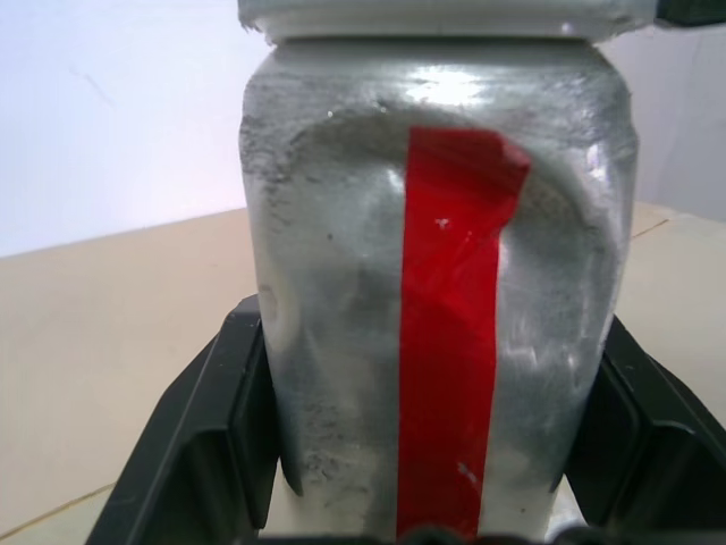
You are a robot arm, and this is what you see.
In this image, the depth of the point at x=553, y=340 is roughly 0.057 m.
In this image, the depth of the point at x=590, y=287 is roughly 0.057 m.
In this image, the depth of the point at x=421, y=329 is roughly 0.056 m.
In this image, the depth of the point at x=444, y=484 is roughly 0.064 m.
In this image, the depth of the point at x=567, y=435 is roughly 0.066 m.
